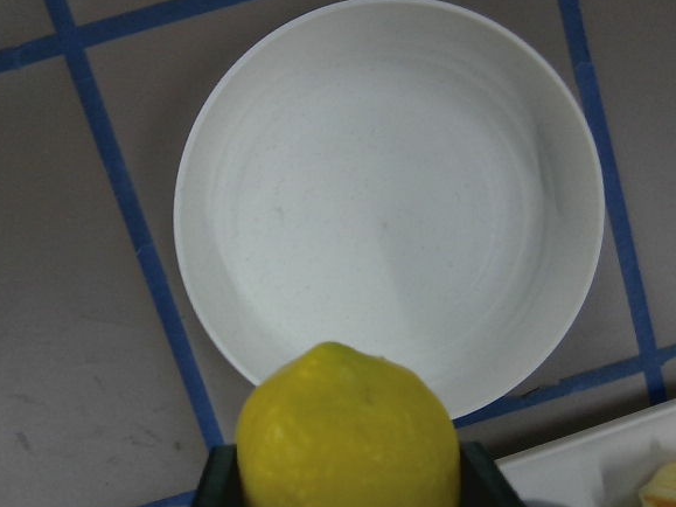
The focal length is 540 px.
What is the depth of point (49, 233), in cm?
26.6
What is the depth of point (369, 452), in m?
0.128
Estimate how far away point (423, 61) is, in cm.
25.6
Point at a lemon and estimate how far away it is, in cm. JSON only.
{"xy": [350, 466], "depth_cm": 12.7}
